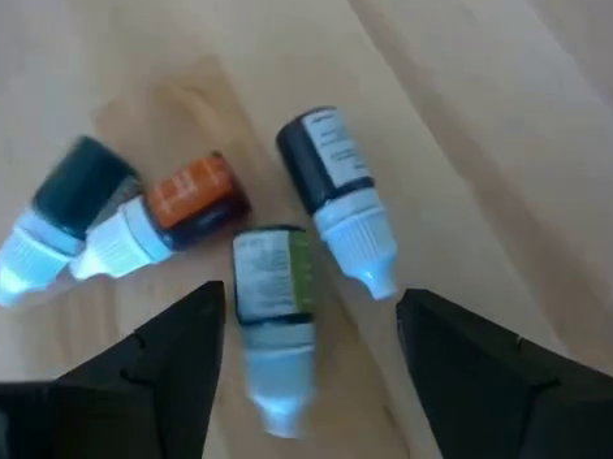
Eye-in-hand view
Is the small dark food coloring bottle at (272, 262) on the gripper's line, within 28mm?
Yes.
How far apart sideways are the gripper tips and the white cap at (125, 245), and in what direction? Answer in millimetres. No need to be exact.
50mm left or so.
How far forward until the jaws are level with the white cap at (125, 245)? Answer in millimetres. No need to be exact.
Roughly 6mm.
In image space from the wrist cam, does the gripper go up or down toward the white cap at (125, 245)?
That's a move up.
